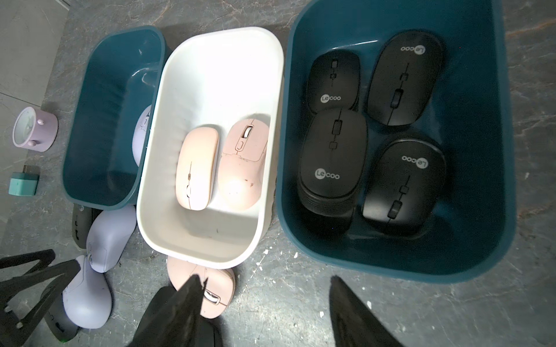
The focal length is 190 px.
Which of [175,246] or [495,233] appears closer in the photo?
[495,233]

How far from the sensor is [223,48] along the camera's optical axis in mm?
232

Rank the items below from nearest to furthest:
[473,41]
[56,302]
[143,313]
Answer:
[473,41] → [143,313] → [56,302]

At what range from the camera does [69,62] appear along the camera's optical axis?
1.458 feet

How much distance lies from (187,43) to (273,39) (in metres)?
0.111

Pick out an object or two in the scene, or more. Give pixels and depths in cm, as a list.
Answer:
- white box [193, 249]: 21.9 cm

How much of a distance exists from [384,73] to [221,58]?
18.9 cm

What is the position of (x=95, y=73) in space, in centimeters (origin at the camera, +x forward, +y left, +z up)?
(31.0, 27.4, 15.0)

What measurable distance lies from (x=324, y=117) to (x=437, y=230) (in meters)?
0.144

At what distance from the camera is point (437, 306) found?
18.5 cm

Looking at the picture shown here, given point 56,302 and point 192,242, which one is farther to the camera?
point 56,302

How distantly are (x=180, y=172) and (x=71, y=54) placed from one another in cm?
45.5

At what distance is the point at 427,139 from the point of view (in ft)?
0.598

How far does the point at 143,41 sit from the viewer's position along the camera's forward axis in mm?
291

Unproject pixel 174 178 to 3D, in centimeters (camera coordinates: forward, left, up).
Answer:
(27.4, 13.1, -0.7)

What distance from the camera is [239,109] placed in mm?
277

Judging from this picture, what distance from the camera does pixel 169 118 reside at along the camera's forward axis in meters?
0.257

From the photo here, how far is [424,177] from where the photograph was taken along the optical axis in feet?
0.574
